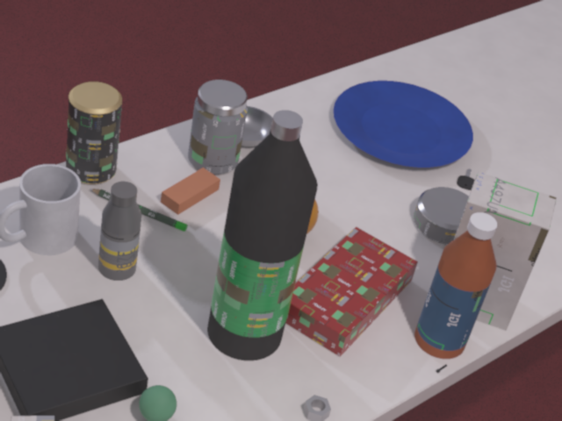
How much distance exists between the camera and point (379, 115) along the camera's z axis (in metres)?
1.672

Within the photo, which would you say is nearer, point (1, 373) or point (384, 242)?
point (1, 373)

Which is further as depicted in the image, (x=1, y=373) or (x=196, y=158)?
(x=196, y=158)

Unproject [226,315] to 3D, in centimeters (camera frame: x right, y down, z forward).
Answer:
(-6.1, 11.6, 123.6)

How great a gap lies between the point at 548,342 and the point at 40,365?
1.314 m

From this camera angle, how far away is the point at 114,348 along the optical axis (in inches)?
47.98

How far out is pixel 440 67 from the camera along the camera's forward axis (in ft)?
5.933

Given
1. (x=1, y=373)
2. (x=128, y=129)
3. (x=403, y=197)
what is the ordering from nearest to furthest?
(x=1, y=373)
(x=403, y=197)
(x=128, y=129)

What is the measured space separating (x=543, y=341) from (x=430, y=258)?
86.8 cm

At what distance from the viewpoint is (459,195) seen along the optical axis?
1506 mm

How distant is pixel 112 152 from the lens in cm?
143.5

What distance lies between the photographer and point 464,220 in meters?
1.295

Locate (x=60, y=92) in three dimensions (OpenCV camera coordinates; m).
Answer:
(-0.512, -0.274, 2.597)

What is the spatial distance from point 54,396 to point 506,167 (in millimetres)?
777

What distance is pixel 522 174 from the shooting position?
63.89 inches

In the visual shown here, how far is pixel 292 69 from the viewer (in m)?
2.823

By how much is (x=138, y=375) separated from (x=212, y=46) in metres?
1.755

